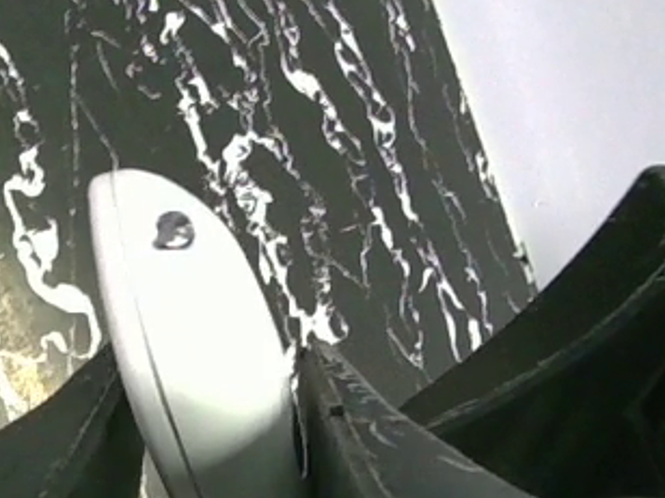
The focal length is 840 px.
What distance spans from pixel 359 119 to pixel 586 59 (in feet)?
0.70

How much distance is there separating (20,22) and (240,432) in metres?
0.33

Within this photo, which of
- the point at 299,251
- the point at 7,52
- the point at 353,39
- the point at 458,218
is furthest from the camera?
the point at 458,218

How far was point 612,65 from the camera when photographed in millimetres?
660

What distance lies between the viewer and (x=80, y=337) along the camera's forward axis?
14.90 inches

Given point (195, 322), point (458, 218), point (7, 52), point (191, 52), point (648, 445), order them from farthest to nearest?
1. point (458, 218)
2. point (191, 52)
3. point (7, 52)
4. point (648, 445)
5. point (195, 322)

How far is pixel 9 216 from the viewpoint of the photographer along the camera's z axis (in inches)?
14.22

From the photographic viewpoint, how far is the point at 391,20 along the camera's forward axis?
0.61 metres

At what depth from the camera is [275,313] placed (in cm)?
47.6

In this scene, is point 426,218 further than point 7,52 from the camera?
Yes

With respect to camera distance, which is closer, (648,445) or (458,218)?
(648,445)

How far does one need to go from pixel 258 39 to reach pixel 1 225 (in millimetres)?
211

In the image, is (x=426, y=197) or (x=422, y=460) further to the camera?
(x=426, y=197)

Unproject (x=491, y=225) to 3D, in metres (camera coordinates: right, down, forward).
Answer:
(0.120, -0.018, 0.666)

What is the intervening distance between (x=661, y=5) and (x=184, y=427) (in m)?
0.61

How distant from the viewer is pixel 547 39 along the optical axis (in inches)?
26.73

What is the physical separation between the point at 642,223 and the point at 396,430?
88mm

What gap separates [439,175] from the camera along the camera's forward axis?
62.3 centimetres

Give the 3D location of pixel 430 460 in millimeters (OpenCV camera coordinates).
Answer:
(10, 23, 92)

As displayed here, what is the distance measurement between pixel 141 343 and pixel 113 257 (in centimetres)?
1.4

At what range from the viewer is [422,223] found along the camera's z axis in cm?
59.7

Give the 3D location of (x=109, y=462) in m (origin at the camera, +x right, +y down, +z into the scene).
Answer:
(-0.030, 0.029, 0.110)

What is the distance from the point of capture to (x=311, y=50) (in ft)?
1.76
